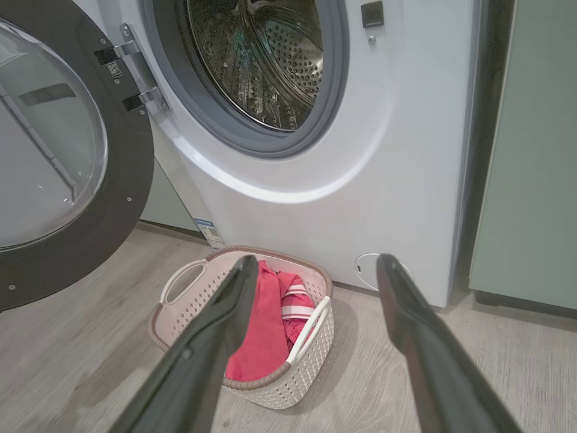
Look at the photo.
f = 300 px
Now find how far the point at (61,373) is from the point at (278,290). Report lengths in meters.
roughly 0.601m
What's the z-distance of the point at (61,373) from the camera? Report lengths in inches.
27.3in, roughly.
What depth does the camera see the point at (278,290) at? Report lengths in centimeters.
It's about 51.0cm away.
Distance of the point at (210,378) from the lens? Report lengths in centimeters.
Around 6.6cm.
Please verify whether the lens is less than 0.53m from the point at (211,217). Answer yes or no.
no
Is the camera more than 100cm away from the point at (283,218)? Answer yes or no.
no
